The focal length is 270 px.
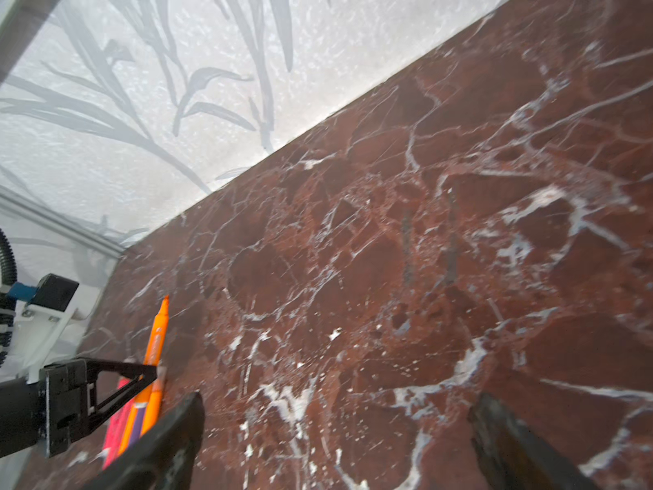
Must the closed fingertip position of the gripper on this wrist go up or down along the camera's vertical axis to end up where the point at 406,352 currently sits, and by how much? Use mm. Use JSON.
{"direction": "down", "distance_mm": 40}

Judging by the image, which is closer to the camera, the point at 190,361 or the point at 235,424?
the point at 235,424

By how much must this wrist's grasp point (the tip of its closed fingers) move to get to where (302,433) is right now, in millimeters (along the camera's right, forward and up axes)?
(-24, 171, -118)

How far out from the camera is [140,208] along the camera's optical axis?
2.446 ft

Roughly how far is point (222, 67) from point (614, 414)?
0.634m

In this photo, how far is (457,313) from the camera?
0.238m

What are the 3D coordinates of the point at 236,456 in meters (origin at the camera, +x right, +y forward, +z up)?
(-0.095, 0.292, -0.209)

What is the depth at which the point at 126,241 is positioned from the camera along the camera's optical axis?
82.7 cm

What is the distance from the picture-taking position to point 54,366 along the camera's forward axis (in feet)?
0.852

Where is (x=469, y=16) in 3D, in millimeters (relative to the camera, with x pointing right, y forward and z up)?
(235, 447, 351)

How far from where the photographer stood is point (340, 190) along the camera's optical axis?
404 millimetres

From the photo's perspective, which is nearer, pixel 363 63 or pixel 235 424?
pixel 235 424

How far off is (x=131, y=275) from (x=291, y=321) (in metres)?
0.556

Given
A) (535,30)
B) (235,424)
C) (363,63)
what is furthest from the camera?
(363,63)

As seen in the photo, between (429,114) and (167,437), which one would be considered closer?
(167,437)

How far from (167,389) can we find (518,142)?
0.540m

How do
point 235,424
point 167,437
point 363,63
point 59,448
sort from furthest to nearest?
point 363,63 > point 235,424 > point 59,448 > point 167,437

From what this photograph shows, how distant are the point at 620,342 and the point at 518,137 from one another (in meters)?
0.199

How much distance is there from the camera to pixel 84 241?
0.782 metres

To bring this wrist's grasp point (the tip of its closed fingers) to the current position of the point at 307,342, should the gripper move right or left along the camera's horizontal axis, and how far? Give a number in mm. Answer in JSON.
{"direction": "left", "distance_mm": 23}

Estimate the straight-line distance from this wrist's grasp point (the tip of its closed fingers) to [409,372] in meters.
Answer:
0.169

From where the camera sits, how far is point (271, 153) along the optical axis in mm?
630

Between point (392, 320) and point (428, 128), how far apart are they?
247mm

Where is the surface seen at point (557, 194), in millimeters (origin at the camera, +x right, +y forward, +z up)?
(206, 238, 42)

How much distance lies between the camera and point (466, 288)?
244mm

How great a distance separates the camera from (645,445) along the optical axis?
150 mm

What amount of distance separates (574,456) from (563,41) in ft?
1.284
